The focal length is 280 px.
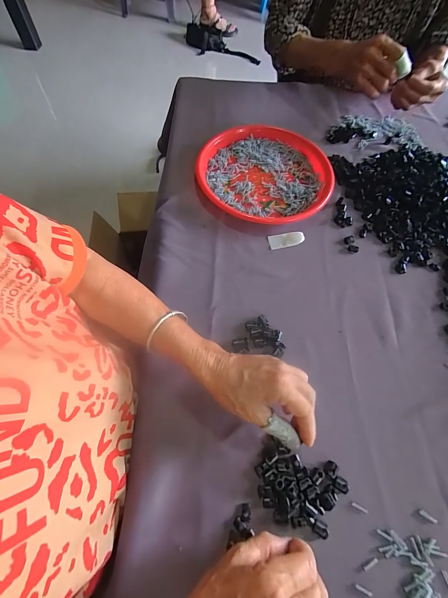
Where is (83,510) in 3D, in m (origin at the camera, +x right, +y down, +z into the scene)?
(-0.114, 0.166, 0.248)

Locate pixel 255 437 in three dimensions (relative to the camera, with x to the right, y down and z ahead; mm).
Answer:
(35, 154, 353)

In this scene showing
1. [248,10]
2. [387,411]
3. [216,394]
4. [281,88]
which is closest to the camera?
[216,394]

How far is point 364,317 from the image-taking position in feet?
1.360

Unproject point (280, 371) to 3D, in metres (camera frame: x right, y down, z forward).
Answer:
(0.055, 0.068, 0.297)

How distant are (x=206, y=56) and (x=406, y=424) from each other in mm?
2031

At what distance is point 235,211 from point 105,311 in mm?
263

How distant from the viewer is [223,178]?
0.494m

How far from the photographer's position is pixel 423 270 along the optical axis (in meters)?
0.450

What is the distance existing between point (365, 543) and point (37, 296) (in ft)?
1.311

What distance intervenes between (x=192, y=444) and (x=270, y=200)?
1.264ft

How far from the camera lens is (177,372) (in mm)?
363

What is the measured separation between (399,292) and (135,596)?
466 mm

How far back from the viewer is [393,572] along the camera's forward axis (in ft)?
1.051

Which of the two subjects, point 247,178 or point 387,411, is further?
point 247,178

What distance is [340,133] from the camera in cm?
56.0

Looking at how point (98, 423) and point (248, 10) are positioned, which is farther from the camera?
point (248, 10)

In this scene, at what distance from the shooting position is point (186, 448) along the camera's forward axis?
13.52 inches

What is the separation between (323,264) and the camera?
1.457 feet

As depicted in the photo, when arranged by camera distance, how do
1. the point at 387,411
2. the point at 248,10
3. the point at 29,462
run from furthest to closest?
the point at 248,10, the point at 387,411, the point at 29,462

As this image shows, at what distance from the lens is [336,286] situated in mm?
432

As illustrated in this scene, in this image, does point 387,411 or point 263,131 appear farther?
point 263,131

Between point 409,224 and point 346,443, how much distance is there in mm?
347
